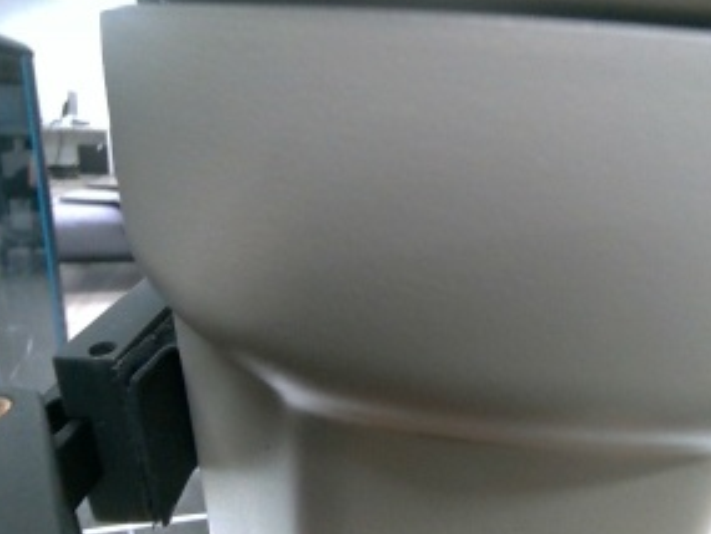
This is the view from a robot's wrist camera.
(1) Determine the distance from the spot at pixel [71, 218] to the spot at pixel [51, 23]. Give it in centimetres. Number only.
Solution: 186.3
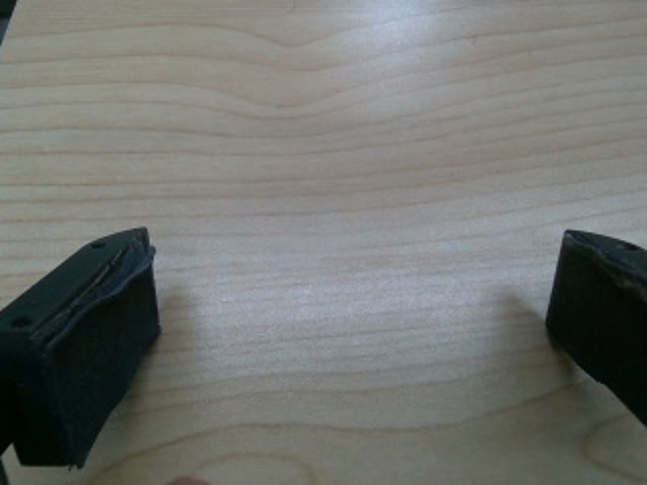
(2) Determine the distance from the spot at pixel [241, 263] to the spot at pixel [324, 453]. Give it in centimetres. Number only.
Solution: 4.5
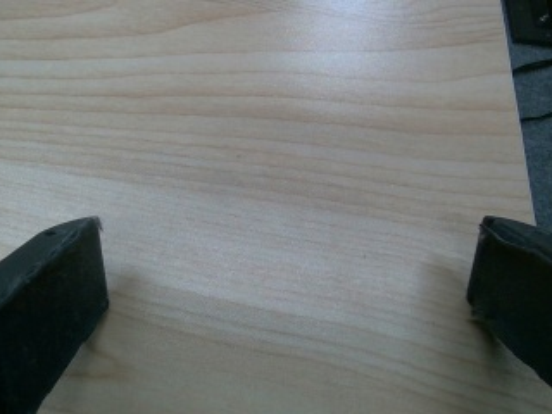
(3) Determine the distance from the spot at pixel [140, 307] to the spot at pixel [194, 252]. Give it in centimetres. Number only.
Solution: 2.0
